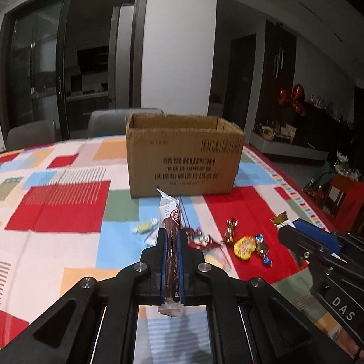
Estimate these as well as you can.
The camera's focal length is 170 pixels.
Find the distance between the long dark fruit-leather stick located at [170, 221] and the camera. Measure in cm. Number only.
Answer: 12.6
Find the distance between the open cardboard box located at [183, 159] and the camera. Measure in cm. Number only.
Answer: 32.7
Find the distance between pixel [222, 277] and the camera. Measure in cm. Number only.
Answer: 6.9
Find the distance between the green wrapped candy located at [145, 226] and the camera. Measure in cm. Number only.
Answer: 28.9
Find the distance between pixel [55, 200] and the camera. Measure in cm. Number only.
Answer: 32.2
Find the distance between pixel [61, 282] and the camera. Measure in cm. Number only.
Answer: 17.6
Tell me which of pixel [140, 68] and pixel [305, 164] is more distant from the lens.
Answer: pixel [305, 164]
Find the distance between pixel [244, 118] and the camera. Measure in cm. Number only.
Answer: 274.3
